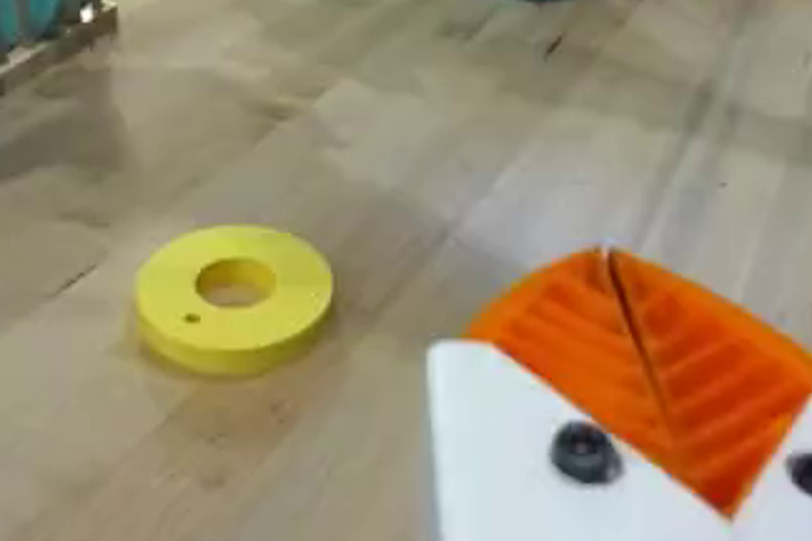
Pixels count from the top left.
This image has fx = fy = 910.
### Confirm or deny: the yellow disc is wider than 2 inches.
Yes.

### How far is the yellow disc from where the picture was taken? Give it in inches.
In camera coordinates, the yellow disc has a depth of 17.0 inches.

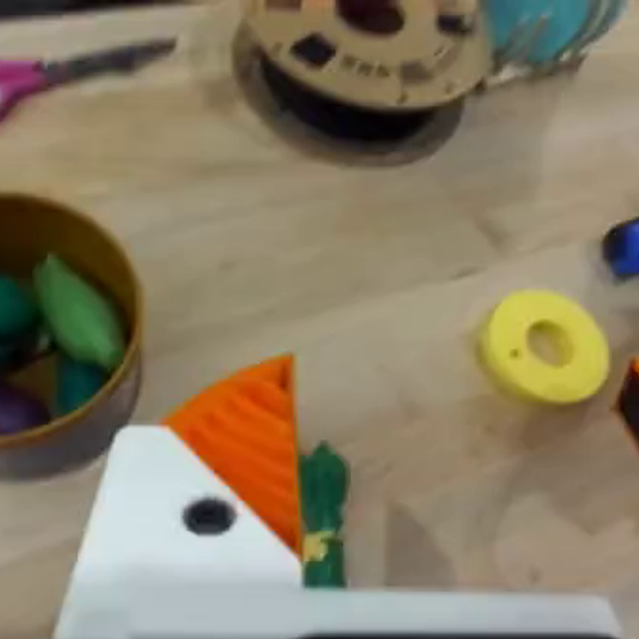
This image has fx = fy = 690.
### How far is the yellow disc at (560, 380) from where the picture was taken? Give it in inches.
In camera coordinates, the yellow disc at (560, 380) has a depth of 18.7 inches.

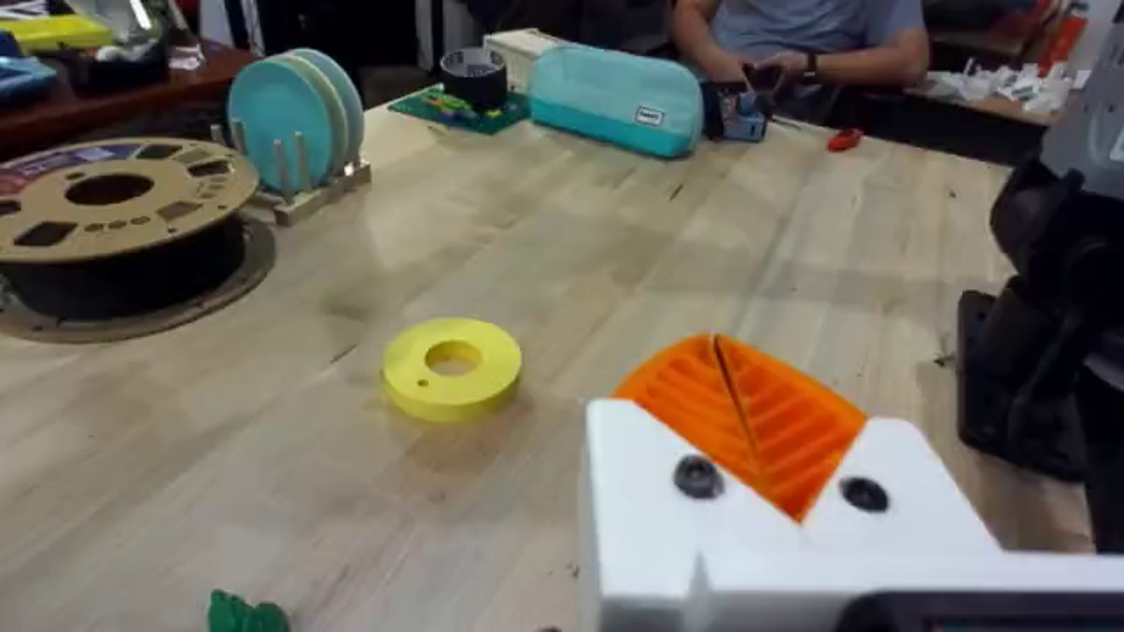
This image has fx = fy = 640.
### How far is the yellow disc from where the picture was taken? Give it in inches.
In camera coordinates, the yellow disc has a depth of 17.0 inches.

